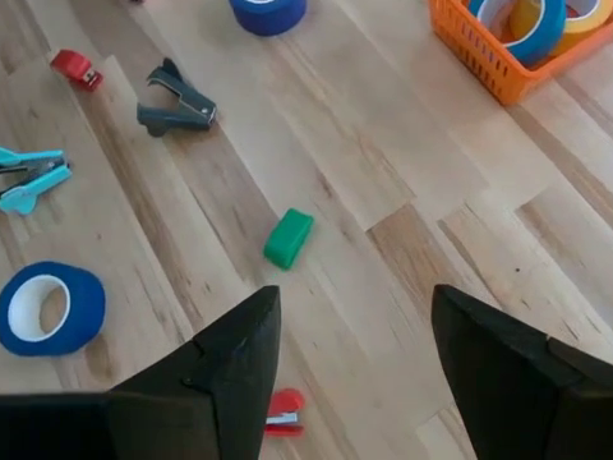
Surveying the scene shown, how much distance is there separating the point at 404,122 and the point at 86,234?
9.82 inches

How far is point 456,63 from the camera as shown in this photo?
307 millimetres

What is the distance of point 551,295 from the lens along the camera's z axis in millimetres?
253

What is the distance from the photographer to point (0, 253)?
1.044ft

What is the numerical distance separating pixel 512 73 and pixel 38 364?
365 millimetres

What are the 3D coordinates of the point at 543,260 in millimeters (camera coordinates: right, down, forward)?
(153, 19, 260)

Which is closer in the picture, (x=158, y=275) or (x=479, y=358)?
(x=479, y=358)

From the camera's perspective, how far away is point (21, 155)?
0.321 m

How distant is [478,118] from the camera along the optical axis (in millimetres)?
293

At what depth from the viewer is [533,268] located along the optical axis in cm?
25.9

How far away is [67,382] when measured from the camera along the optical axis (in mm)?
283

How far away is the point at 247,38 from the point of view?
0.341 m

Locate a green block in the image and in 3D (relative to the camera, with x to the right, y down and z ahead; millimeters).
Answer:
(287,239), at (-12, 6, 269)

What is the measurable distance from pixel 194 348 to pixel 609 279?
0.276 m

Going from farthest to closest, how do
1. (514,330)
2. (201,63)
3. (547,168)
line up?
(201,63), (547,168), (514,330)

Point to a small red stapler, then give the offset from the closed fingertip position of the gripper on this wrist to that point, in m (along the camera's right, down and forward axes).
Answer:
(281, 415), offset (-0.030, 0.093, 0.140)

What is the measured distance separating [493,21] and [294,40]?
0.492ft

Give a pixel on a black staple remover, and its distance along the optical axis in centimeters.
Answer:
(198, 113), 31.1 centimeters

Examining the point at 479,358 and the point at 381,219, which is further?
the point at 381,219

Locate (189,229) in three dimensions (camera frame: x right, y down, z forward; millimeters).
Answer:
(-84, 0, 302)

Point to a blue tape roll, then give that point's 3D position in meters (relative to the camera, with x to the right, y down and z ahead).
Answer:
[49, 308], at (-0.183, 0.056, 0.301)
